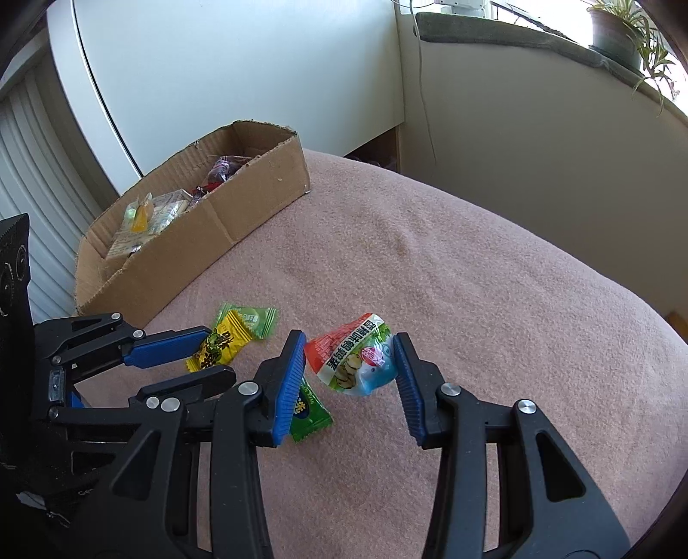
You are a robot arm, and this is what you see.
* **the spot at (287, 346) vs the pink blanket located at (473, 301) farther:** the pink blanket located at (473, 301)
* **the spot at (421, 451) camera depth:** 111 mm
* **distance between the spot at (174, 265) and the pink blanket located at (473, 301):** 222 mm
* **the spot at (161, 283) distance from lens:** 179 mm
